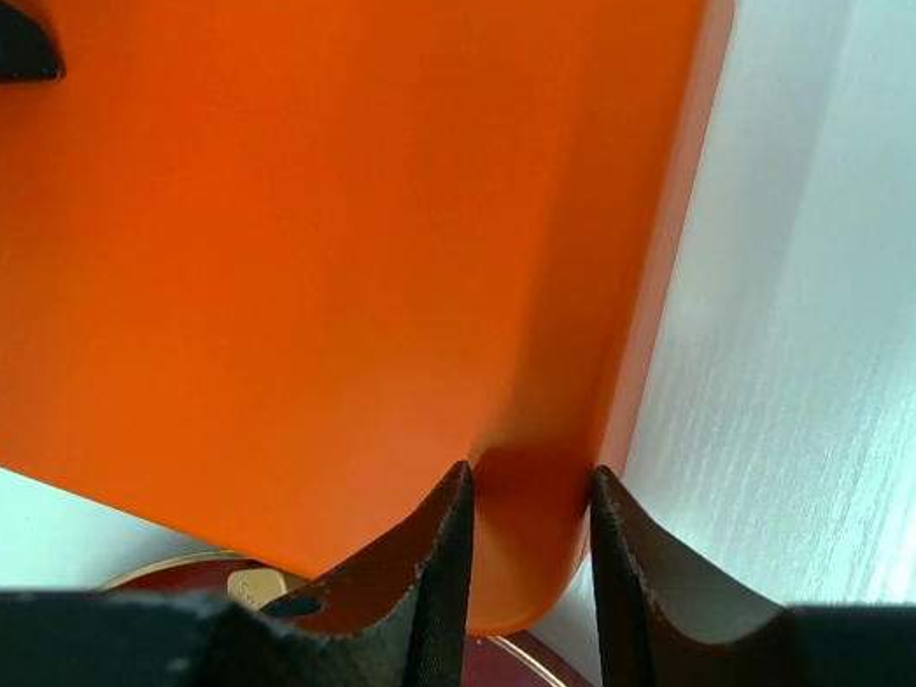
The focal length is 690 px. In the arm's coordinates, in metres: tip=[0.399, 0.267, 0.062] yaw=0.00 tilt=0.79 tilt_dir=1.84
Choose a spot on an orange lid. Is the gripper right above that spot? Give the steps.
Orange lid: pixel (316, 237)
Going straight down, the gripper lands at: (532, 486)
Offset right in the image ≈ -0.042 m
Offset up in the image ≈ 0.052 m
Image right, in the arm's axes = (cos(yaw), sin(yaw)) = (cos(0.00), sin(0.00)) = (1.000, 0.000)
Image up, in the arm's axes = (-sin(yaw), cos(yaw)) = (0.000, 1.000)
Move = offset right · image right + offset up · image up = -0.042 · (1.000, 0.000) + 0.052 · (0.000, 1.000) = (-0.042, 0.052) m
New position = tip + move = (0.399, 0.267) + (-0.042, 0.052) = (0.357, 0.319) m
Distance to move = √((-0.042)² + 0.052²) = 0.067 m
Lined up (within 0.02 m)? 0.067 ≥ 0.02, so no
